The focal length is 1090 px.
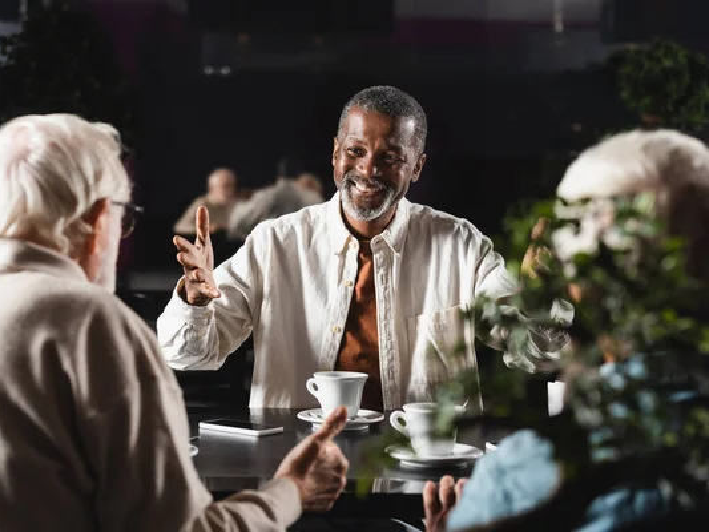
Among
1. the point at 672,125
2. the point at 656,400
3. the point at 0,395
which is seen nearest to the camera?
the point at 656,400

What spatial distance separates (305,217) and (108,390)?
1.72 meters

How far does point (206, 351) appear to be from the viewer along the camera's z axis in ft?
9.05

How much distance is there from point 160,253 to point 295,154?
955 mm

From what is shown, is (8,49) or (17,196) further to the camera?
(8,49)

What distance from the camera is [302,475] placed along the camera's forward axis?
69.4 inches

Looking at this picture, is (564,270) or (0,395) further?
(0,395)

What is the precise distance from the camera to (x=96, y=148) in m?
1.56

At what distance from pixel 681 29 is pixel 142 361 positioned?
5446 mm

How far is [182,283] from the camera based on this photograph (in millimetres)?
2634

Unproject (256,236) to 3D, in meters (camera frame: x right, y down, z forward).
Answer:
(-0.27, -0.08, 3.03)

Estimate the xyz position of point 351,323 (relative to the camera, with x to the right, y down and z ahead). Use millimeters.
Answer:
(-7, 156, 2941)

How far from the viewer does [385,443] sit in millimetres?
1076

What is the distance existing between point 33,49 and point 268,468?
12.9 feet

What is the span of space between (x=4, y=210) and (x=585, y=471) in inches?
35.1

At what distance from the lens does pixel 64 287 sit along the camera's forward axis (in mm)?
1441

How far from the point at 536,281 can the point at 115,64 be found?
4.89m

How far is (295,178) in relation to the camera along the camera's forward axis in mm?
6187

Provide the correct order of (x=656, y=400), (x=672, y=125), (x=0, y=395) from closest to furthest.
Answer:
(x=656, y=400)
(x=0, y=395)
(x=672, y=125)

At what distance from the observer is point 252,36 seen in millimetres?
6190

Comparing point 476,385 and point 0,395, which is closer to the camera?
point 476,385

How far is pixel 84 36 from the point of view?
5.47 metres

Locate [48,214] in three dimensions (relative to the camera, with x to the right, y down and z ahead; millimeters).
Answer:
(-426, -71, 1515)
